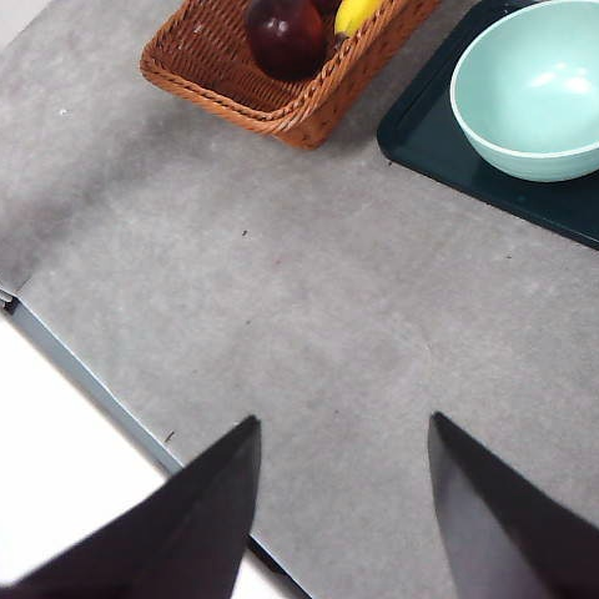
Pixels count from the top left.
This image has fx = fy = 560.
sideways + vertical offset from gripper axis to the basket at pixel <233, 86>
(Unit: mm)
96 to the left; 66 up
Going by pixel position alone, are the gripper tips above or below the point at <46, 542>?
above
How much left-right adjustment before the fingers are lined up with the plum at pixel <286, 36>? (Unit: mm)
43 to the left
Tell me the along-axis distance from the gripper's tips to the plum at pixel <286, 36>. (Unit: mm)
375
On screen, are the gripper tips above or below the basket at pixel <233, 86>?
below
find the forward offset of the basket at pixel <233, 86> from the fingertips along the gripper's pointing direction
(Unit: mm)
432
